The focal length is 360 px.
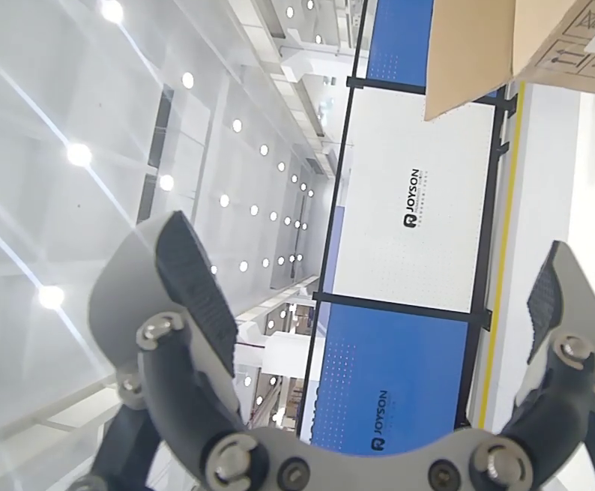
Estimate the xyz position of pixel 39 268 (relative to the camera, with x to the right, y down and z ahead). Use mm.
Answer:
(-4669, 414, 7313)

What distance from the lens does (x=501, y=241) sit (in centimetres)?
208.0

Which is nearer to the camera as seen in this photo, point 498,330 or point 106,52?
point 498,330

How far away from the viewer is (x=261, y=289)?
11.421 meters

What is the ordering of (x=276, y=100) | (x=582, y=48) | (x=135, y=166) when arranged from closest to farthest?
(x=582, y=48)
(x=135, y=166)
(x=276, y=100)

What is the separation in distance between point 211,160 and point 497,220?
8864mm

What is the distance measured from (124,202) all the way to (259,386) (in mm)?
5511

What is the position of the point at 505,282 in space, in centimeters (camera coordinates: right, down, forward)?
(122.5, 23.2, 196.3)

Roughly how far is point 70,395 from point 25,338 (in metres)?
1.961

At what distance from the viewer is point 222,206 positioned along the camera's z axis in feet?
34.528

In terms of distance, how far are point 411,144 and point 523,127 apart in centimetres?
70.1

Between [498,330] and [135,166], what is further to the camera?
[135,166]

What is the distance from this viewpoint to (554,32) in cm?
19.4

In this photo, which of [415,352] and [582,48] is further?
[415,352]

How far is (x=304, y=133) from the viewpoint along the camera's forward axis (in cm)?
1134.2

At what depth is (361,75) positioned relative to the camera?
238.3cm

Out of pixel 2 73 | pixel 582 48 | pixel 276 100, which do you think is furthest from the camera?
pixel 276 100

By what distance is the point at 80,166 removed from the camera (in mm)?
7512

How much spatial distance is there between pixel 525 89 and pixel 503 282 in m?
1.223

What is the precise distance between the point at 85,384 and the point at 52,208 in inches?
162.39

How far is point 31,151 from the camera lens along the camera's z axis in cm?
657.2

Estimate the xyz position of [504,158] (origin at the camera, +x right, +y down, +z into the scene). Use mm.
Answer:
(1384, -584, 2188)

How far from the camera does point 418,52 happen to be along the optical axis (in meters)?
2.271
